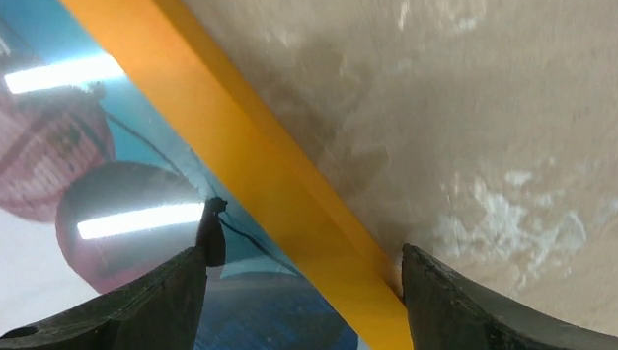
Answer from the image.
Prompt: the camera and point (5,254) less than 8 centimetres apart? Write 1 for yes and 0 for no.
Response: 0

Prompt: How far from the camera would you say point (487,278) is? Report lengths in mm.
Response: 156 millimetres

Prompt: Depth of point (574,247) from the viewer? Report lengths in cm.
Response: 14.8 centimetres

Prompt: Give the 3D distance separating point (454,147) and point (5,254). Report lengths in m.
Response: 0.175 metres

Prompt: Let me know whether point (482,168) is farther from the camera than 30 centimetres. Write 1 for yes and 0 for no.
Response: 0

